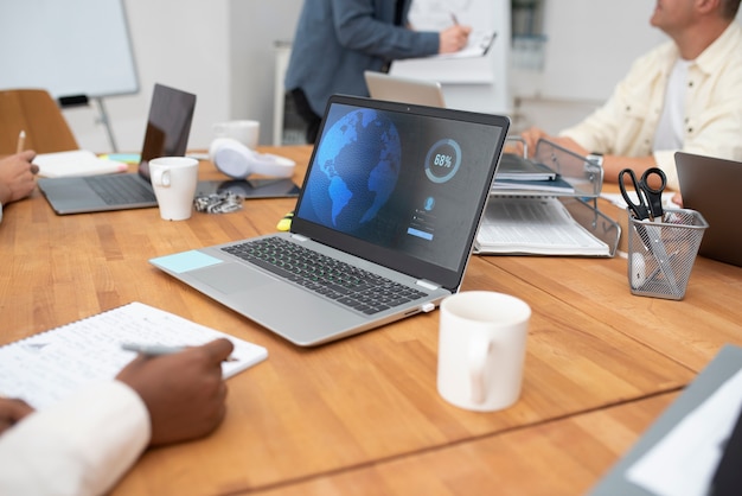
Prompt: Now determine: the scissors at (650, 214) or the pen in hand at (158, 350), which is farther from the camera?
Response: the scissors

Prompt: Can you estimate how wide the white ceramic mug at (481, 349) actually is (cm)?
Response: about 7.7 centimetres

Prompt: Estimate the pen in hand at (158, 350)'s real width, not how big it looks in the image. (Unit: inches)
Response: about 0.4 inches

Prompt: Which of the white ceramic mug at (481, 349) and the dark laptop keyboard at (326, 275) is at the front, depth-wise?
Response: the white ceramic mug

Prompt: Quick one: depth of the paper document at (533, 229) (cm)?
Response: about 134.7 centimetres

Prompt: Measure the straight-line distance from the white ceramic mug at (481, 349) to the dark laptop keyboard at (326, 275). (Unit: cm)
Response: about 29.7 centimetres

